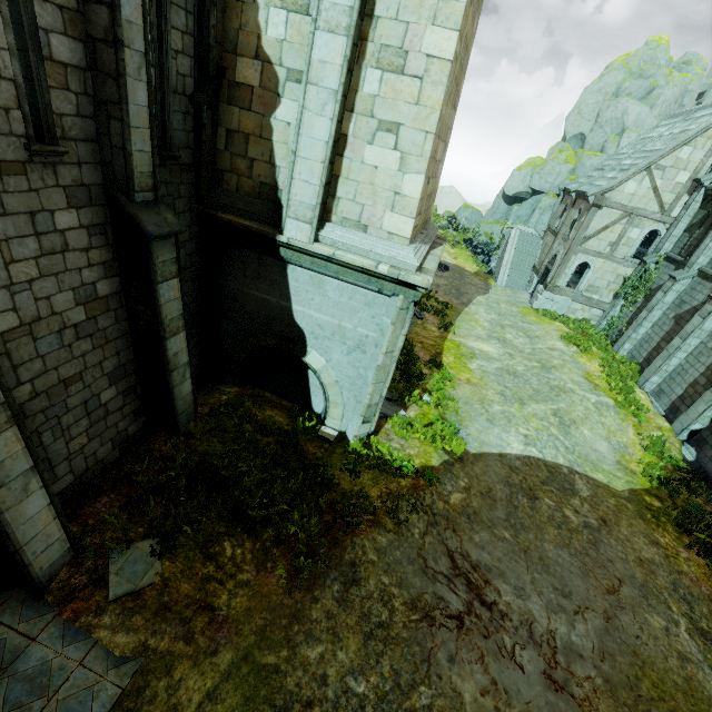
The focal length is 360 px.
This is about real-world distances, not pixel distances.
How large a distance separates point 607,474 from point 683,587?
345cm

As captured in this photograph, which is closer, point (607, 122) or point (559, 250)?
point (559, 250)

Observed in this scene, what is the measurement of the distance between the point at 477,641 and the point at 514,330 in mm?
16984

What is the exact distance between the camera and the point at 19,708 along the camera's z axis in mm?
4730

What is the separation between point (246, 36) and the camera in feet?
21.9

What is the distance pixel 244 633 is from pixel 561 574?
7.02 meters

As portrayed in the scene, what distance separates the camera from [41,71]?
4.44 m

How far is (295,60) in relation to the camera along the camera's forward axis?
6.63 meters

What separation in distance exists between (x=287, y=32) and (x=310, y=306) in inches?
201

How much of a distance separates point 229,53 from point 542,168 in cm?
3574

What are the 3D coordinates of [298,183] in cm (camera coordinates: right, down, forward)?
(-112, -339, 698)

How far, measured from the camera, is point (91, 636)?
549 cm

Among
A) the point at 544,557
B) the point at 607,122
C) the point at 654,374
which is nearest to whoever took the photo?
the point at 544,557

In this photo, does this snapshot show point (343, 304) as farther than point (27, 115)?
Yes

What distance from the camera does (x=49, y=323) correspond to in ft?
18.0

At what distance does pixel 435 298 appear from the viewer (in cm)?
2175

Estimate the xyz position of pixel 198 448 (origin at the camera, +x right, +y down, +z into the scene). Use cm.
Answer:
(-358, 211, 810)

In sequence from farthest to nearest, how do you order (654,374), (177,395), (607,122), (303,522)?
(607,122), (654,374), (177,395), (303,522)

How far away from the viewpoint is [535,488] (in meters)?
10.3

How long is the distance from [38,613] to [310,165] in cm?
878

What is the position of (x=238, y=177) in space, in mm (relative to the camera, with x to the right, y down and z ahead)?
(-2555, -3887, 7750)

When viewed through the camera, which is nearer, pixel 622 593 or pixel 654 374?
pixel 622 593

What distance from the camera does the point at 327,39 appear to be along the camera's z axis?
5961 millimetres
